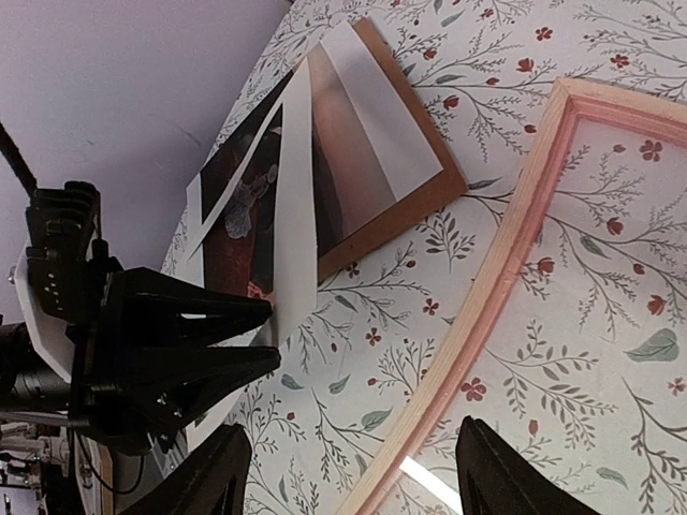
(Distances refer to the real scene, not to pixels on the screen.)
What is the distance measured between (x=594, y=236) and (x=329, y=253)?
222mm

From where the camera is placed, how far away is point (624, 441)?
149 millimetres

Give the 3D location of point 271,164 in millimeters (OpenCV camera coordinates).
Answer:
(-93, -114, 445)

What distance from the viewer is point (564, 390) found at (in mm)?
183

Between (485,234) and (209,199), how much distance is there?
43.5 cm

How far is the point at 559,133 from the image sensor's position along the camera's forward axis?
0.21m

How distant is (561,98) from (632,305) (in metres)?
0.14

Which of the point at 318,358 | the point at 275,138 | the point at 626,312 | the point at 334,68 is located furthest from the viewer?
the point at 275,138

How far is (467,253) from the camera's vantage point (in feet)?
0.82

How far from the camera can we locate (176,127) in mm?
596

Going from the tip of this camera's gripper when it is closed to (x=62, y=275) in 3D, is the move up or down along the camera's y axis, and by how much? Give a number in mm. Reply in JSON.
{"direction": "up", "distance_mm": 46}

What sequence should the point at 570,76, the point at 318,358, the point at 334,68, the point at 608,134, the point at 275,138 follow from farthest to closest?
the point at 275,138 > the point at 334,68 > the point at 318,358 > the point at 570,76 > the point at 608,134

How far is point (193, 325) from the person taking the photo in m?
0.20

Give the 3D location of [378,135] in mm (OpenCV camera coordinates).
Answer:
(31, -113, 333)

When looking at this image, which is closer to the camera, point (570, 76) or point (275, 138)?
point (570, 76)

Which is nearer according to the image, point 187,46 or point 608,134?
point 608,134

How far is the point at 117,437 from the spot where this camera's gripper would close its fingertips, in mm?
123

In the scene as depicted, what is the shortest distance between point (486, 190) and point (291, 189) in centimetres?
14.0

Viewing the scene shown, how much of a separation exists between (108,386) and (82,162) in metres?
0.55

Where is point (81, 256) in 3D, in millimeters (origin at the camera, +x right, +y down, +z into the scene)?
(-91, 0, 104)

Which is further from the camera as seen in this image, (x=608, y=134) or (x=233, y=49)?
(x=233, y=49)

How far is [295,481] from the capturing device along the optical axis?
0.29m

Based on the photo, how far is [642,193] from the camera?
0.17 m

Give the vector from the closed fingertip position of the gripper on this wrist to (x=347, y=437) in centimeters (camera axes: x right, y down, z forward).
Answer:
(0.0, 9.6, 18.1)

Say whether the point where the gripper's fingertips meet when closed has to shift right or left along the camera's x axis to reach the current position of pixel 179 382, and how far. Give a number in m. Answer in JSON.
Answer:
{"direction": "left", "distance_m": 0.078}

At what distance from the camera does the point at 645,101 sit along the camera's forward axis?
0.559 feet

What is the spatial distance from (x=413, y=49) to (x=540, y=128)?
18.7 cm
